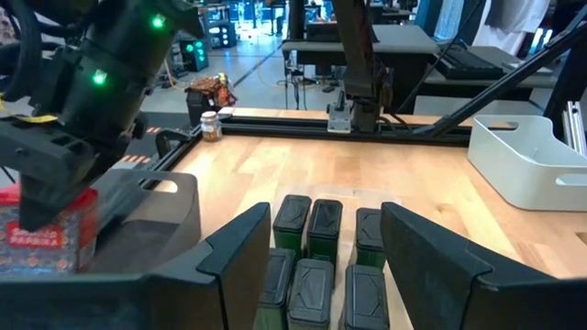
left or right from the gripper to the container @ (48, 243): Left.
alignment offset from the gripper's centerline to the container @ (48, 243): Left: 217 mm, then down: 87 mm.
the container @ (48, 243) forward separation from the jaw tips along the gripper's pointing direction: 111 mm.
